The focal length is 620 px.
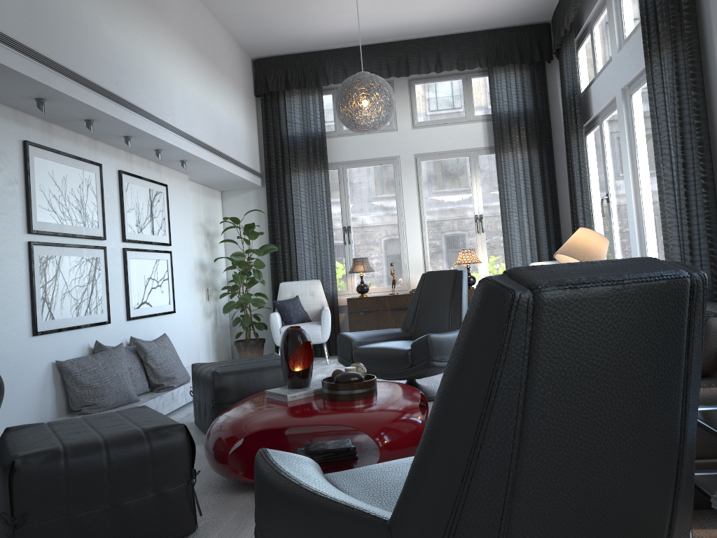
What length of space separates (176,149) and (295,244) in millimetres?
2235

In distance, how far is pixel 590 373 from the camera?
86cm

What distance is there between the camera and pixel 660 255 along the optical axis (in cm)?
435

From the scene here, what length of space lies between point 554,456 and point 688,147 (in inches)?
119

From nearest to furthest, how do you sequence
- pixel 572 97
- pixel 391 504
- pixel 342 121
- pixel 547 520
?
pixel 547 520 → pixel 391 504 → pixel 342 121 → pixel 572 97

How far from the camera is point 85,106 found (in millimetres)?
3477

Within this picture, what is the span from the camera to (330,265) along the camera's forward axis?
665 cm

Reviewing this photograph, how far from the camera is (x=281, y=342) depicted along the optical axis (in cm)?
284

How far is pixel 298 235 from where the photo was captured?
264 inches

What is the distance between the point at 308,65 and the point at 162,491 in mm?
5434

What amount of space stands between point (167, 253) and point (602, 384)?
470 centimetres

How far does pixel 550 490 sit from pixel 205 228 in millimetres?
5840

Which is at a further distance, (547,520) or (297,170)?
(297,170)

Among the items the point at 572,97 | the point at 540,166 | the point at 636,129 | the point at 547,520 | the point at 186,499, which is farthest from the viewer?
the point at 540,166

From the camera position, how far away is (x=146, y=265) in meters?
4.77

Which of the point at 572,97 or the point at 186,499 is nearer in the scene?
the point at 186,499

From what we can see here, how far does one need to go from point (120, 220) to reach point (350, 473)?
11.5ft

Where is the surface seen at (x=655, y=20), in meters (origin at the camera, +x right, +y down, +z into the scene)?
(1.75, -1.32, 3.66)

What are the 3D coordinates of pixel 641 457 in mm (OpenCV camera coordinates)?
(425, 320, 933)

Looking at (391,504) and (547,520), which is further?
(391,504)

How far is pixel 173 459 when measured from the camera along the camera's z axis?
2.05 meters

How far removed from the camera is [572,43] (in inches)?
223

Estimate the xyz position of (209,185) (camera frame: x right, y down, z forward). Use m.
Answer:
(-1.56, -0.61, 6.51)
